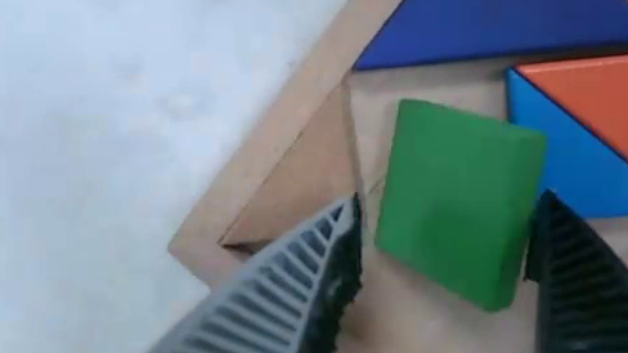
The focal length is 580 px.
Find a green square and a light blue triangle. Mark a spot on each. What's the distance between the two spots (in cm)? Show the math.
Green square: at (463, 169), depth ~ 11.7 cm
Light blue triangle: at (592, 178), depth ~ 12.2 cm
Difference across the image ~ 2.8 cm
Depth difference = 12.2 - 11.7 = 0.5 cm
Straight-line distance = sqrt(difference across the image**2 + depth difference**2) = sqrt(2.8**2 + 0.5**2) = 2.8 cm
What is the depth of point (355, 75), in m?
0.133
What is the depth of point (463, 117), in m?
0.118
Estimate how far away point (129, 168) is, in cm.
14.5
